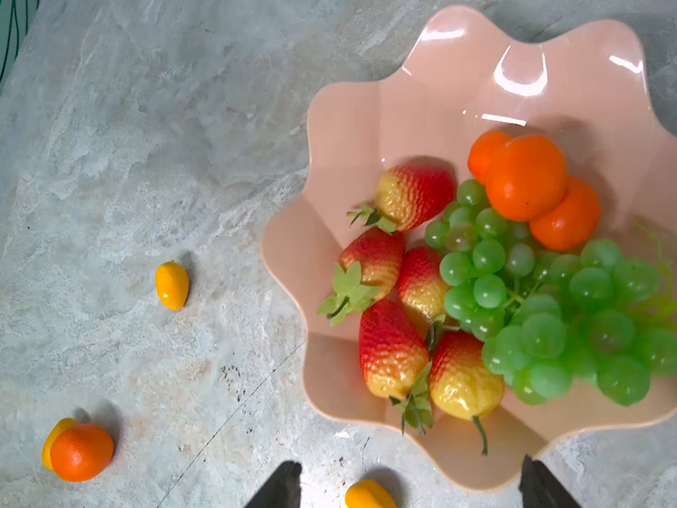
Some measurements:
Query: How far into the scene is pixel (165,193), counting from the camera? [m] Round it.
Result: 0.39 m
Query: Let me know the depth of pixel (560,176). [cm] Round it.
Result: 17 cm
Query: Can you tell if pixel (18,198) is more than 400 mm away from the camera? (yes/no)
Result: yes
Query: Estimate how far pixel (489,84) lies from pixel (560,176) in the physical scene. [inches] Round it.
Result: 4 in
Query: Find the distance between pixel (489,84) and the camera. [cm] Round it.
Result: 23 cm
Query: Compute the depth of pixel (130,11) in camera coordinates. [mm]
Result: 486 mm
